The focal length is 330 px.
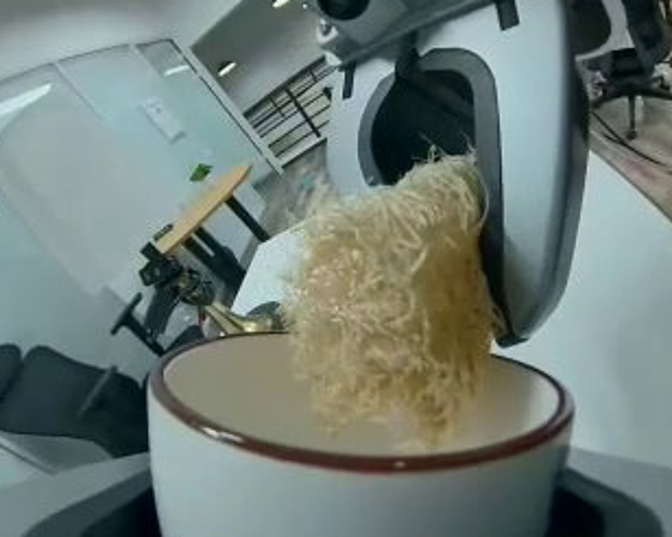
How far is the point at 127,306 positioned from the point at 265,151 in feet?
12.03

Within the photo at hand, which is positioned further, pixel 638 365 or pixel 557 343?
pixel 557 343

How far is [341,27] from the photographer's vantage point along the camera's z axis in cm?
10.3

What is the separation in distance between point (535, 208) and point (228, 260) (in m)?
2.54

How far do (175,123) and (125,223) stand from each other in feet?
11.38

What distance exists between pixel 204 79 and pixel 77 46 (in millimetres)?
1834

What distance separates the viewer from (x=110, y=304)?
1862 millimetres

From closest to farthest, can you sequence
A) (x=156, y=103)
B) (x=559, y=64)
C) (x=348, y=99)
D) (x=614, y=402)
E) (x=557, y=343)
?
(x=559, y=64) → (x=348, y=99) → (x=614, y=402) → (x=557, y=343) → (x=156, y=103)

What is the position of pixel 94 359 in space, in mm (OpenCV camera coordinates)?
(-1416, 516, 1644)

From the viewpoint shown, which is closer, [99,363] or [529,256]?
[529,256]

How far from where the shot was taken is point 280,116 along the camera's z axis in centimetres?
464.4

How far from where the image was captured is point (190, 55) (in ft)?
11.96

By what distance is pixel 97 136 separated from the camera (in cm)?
26.6

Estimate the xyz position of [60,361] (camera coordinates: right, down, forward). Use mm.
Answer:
(-1301, 421, 1254)

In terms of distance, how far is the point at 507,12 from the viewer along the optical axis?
0.238ft

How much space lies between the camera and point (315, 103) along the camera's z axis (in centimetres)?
451.2

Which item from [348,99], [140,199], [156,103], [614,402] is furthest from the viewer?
[156,103]

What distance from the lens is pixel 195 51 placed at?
3894 mm

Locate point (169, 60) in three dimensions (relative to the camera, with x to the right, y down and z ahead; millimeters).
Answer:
(-1945, -2454, 3294)

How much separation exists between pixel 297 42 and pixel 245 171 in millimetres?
3520

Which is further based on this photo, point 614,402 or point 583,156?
point 614,402

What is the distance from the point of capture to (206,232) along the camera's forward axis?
2.37 m

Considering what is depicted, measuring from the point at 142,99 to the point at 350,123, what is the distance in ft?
11.75
